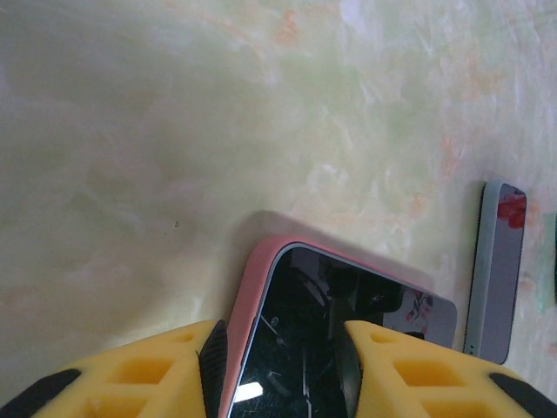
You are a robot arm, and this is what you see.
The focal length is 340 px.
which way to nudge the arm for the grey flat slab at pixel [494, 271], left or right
right
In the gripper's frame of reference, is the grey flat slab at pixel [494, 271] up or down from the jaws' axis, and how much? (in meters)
0.094 meters down
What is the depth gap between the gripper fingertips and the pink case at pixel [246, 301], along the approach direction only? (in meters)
roughly 0.015 meters
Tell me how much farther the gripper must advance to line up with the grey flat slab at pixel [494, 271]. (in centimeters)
roughly 13.5 centimeters
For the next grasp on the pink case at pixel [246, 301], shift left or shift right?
left
